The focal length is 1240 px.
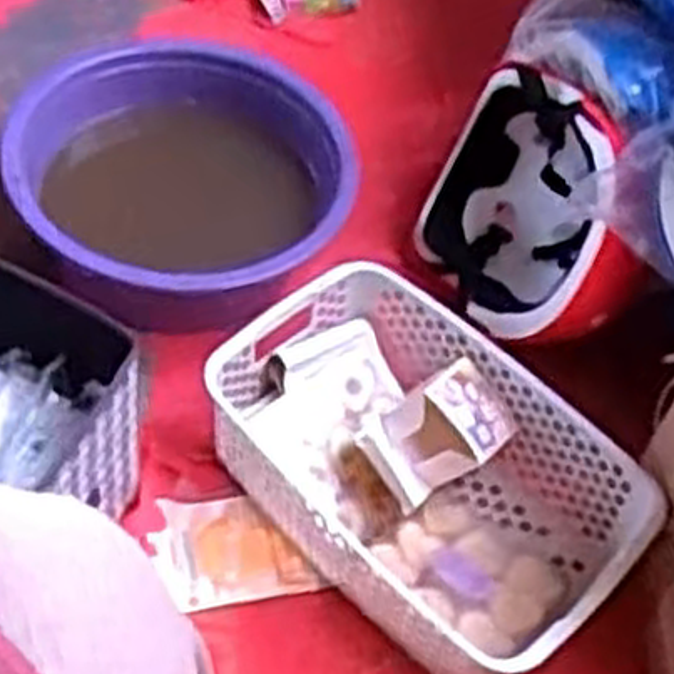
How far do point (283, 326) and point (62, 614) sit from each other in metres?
0.61

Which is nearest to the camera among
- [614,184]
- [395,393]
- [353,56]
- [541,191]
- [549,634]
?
[549,634]

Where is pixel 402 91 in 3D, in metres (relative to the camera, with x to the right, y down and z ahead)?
(0.068, -0.257, 1.297)

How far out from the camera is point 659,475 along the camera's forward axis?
902mm

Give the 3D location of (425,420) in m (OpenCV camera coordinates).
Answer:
(0.063, 0.059, 0.942)

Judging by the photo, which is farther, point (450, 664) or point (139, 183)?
point (139, 183)

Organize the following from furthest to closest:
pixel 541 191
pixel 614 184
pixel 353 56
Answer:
pixel 353 56
pixel 541 191
pixel 614 184

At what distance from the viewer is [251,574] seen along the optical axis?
91.8cm

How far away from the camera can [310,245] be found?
969 mm

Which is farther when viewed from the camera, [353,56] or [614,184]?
[353,56]

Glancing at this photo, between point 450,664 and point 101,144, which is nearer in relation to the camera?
point 450,664

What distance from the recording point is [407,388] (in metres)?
1.01

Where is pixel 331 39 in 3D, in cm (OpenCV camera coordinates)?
(-0.4, -32.3, 133.4)

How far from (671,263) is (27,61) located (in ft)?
2.31

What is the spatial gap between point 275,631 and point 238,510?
97 millimetres

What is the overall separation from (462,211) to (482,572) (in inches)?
13.17

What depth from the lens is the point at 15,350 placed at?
879 millimetres

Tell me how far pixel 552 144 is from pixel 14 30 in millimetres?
625

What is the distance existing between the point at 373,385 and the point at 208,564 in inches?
7.36

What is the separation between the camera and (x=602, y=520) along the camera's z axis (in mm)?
958

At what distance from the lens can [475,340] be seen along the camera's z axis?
3.199ft

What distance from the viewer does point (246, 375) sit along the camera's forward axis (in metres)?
0.95

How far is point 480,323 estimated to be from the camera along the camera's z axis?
3.362 ft
